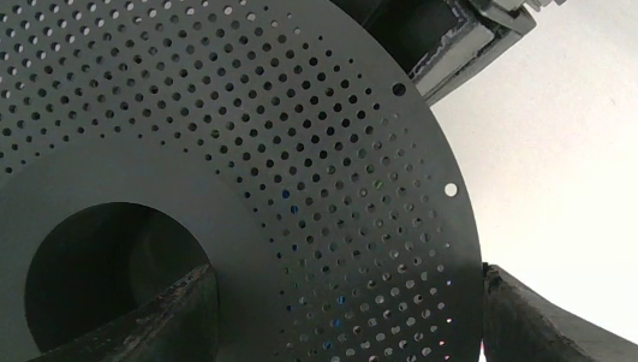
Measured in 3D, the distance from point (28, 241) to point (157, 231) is 36 mm.
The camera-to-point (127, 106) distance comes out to 139 mm.
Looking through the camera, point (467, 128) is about 199 mm away.
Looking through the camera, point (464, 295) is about 131 mm away.
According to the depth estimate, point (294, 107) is 133 mm from the camera.
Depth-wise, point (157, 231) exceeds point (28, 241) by 26 mm.
